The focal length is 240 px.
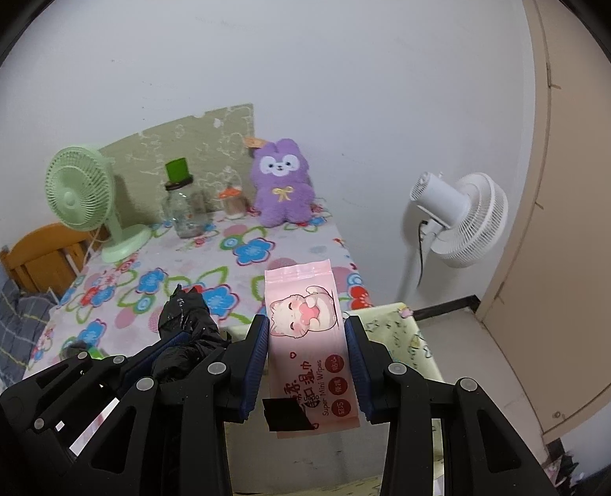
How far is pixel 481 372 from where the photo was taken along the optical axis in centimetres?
82.3

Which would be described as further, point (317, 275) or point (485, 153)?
point (485, 153)

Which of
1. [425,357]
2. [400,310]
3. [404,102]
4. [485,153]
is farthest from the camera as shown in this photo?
[485,153]

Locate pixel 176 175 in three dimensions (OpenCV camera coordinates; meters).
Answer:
(-0.284, -0.164, 0.466)

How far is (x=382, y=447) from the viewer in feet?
0.532

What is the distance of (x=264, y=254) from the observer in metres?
0.459

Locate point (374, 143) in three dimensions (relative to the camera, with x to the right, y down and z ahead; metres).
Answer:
(0.192, -0.295, 0.616)

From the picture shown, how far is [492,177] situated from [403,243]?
1.519 ft

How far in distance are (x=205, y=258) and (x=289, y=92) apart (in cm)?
44.5

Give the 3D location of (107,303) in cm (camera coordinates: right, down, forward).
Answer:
(-39.8, 10.5, 35.8)

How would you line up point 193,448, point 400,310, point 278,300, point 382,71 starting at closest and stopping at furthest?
point 193,448 → point 278,300 → point 400,310 → point 382,71

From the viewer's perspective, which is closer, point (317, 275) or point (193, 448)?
point (193, 448)

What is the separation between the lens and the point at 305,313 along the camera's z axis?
0.384 ft

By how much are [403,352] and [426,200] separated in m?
0.475

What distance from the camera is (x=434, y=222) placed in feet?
1.956

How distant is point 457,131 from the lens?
1.982 feet

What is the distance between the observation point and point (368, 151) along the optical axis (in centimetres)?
62.9

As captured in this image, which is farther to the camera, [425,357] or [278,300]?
[425,357]

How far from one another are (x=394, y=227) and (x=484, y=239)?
13.28 inches

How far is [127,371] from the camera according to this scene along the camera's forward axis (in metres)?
0.083

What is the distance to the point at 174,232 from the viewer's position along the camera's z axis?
574 millimetres

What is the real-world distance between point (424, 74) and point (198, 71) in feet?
1.993

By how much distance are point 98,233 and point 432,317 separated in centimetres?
153.9
